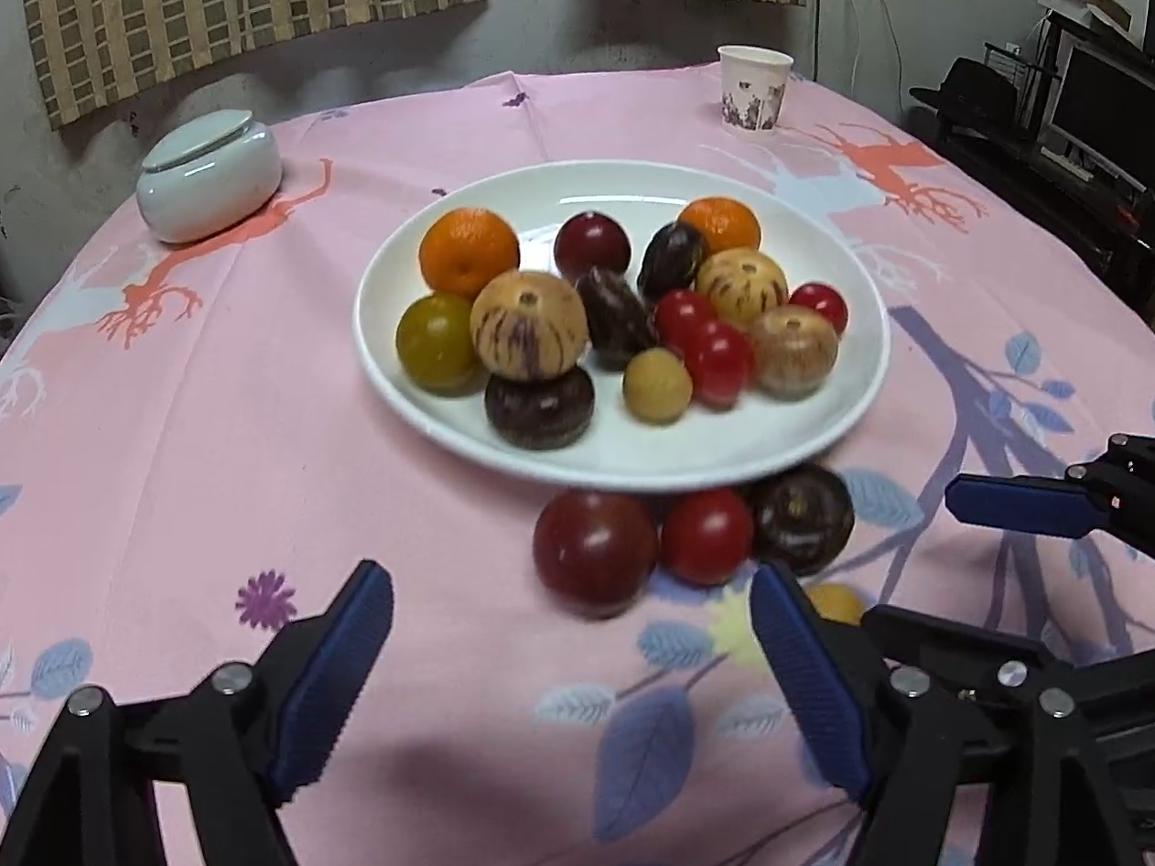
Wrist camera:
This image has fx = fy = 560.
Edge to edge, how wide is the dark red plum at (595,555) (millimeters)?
About 38 mm.
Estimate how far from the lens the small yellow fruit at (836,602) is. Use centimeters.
It's about 15.5 cm away.
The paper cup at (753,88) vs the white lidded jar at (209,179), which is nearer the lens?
The nearer one is the white lidded jar.
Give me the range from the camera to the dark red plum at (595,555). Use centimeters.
About 16.1 cm from the camera.
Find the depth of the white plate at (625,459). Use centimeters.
Maybe 21.5 cm.
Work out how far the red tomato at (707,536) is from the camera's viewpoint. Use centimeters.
Depth: 17.2 cm.
